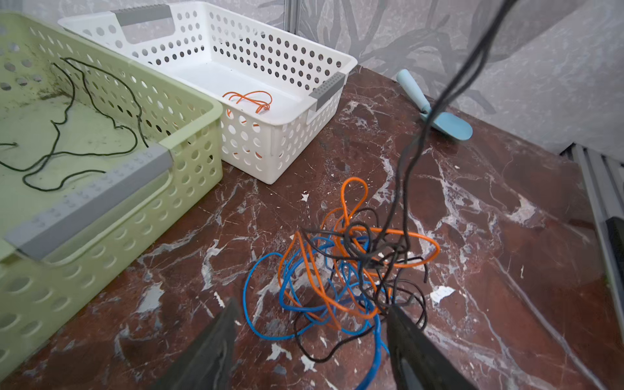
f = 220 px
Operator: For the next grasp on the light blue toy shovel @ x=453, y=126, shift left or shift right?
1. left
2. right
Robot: 2
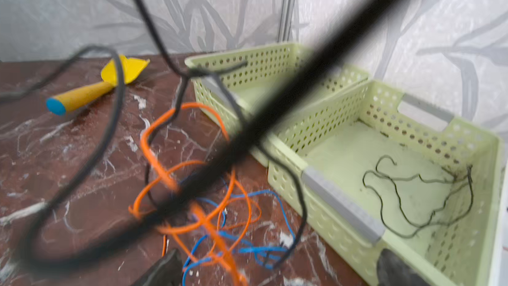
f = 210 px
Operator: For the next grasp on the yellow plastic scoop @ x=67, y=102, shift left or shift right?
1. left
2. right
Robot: 1
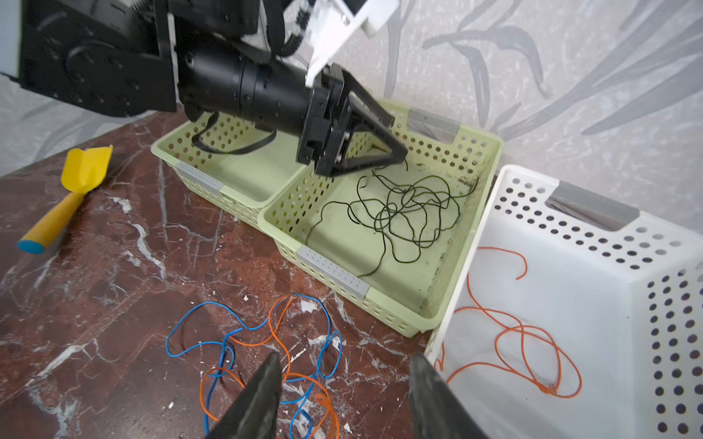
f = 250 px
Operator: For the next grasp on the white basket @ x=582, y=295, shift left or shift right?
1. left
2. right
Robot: 2
